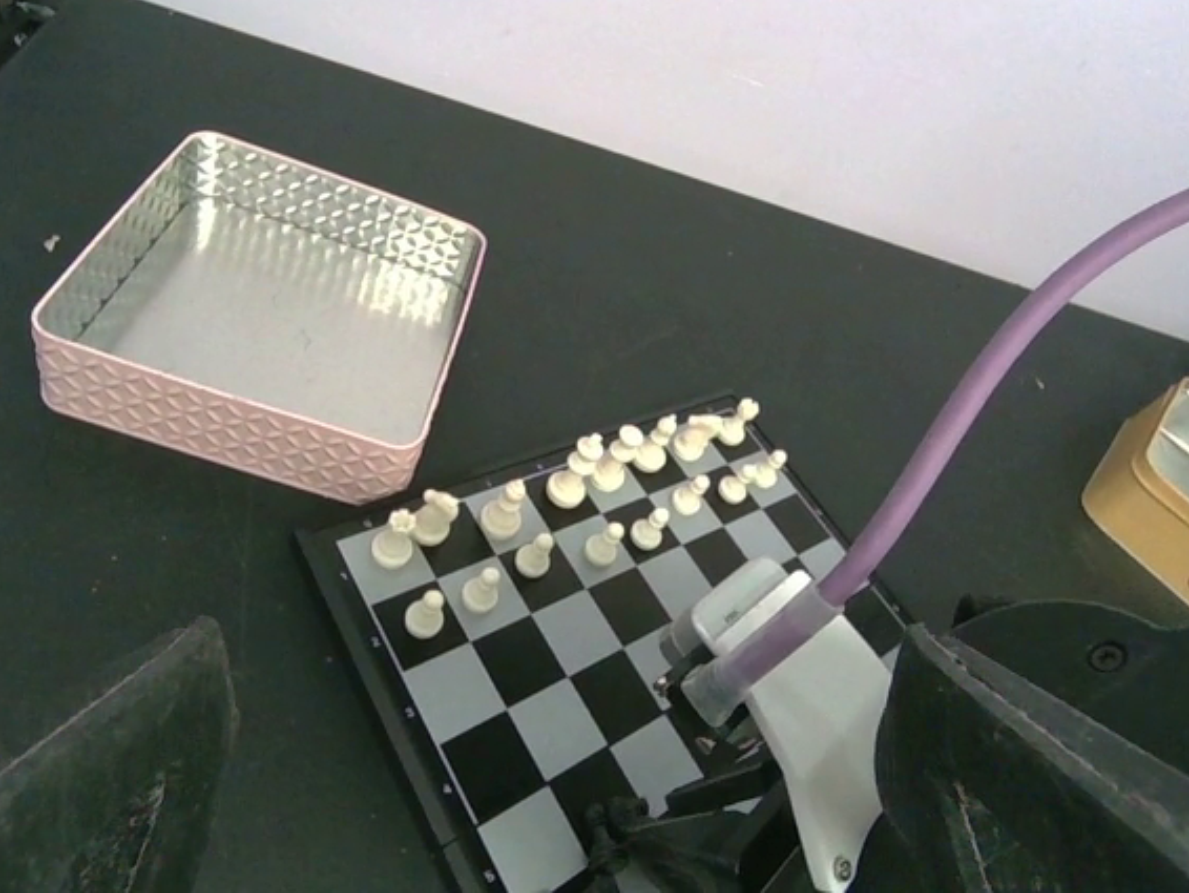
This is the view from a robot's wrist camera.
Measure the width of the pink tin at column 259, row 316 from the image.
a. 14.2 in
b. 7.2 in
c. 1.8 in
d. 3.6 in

b

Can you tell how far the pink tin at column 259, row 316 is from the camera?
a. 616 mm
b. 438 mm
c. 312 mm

b

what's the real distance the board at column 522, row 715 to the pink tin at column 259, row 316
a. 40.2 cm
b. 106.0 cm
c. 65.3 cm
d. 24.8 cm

d

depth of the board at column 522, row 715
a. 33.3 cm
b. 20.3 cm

a

